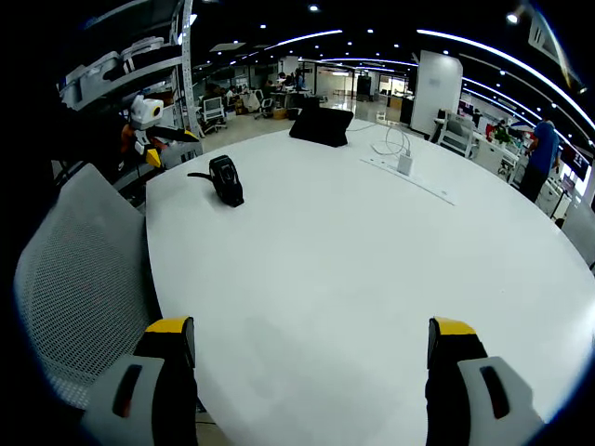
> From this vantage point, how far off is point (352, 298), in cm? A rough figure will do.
23
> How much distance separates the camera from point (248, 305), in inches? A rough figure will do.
9
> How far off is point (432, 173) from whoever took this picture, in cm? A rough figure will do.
52
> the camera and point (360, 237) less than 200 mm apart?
no
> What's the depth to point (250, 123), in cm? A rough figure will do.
413
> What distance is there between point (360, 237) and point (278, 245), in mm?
129
